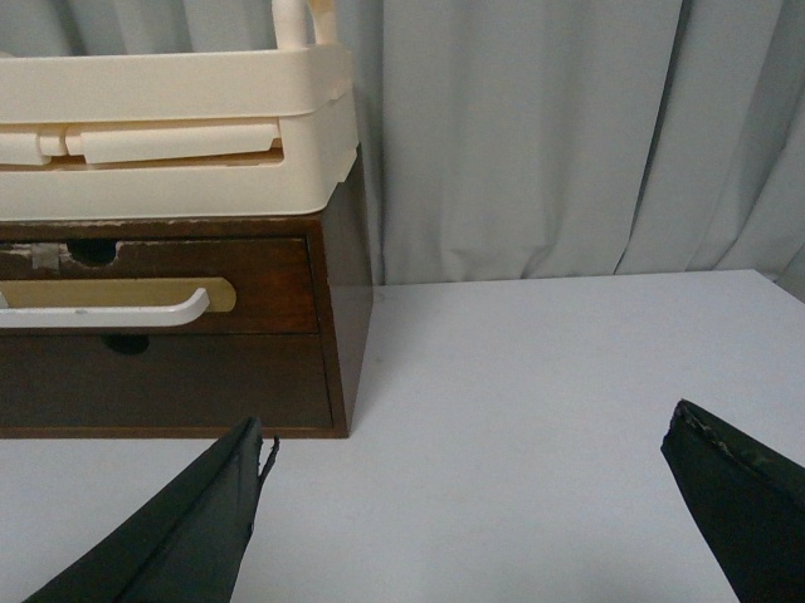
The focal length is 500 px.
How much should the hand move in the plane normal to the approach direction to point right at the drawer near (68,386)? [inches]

It's 11.8 inches to the left and 8.1 inches down.

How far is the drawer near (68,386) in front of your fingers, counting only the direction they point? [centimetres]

26.2 centimetres forward.

